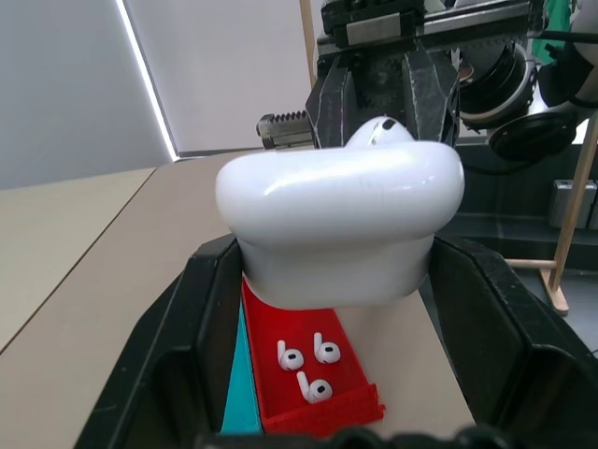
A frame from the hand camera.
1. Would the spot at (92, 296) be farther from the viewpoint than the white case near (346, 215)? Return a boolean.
True
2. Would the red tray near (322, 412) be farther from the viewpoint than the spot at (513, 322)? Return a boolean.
True
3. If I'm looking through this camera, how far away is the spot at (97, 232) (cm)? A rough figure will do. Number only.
51
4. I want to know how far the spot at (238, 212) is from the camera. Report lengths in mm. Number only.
77
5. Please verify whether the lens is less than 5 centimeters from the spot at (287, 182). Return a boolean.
False
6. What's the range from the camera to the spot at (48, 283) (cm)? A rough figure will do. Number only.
42
